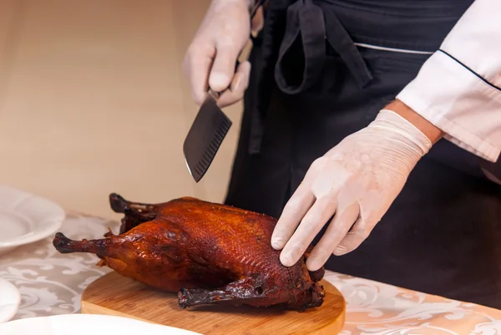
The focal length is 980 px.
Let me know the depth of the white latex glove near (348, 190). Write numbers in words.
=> three feet
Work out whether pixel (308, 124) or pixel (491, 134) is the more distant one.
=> pixel (308, 124)
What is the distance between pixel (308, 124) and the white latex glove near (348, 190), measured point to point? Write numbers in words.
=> one foot
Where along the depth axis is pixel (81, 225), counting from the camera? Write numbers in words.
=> four feet
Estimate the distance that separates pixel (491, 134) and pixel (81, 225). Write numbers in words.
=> two feet
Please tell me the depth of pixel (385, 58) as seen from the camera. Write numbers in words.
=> four feet
